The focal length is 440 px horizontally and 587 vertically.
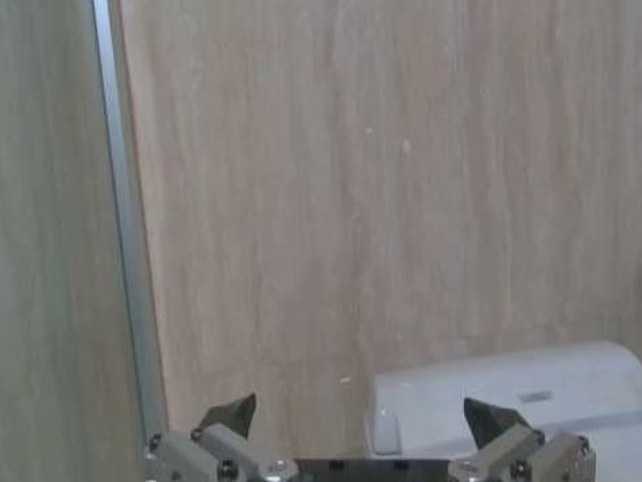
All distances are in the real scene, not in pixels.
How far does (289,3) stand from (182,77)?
20.8 centimetres

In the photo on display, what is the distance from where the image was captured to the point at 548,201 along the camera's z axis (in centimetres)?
78.5

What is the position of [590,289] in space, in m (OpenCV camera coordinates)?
(0.507, 0.069, 0.794)

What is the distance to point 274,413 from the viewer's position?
804 mm

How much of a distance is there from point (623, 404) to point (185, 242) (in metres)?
0.698

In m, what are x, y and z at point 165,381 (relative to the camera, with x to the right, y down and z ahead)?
(-0.285, 0.194, 0.808)

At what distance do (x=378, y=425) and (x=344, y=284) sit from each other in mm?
229

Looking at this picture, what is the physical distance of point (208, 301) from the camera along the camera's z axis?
0.799 meters

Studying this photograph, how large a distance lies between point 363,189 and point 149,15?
43.0 centimetres

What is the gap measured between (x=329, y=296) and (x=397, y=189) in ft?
0.618

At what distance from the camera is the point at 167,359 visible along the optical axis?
0.806 metres

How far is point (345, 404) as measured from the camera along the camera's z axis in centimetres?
80.4

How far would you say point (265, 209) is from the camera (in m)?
0.791

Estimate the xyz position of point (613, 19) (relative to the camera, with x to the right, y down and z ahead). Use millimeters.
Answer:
(523, -298, 769)

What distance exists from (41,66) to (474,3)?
74.0cm

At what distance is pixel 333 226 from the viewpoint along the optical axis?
0.790 m

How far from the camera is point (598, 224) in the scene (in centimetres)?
78.7

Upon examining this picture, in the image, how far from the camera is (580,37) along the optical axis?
77.0 cm
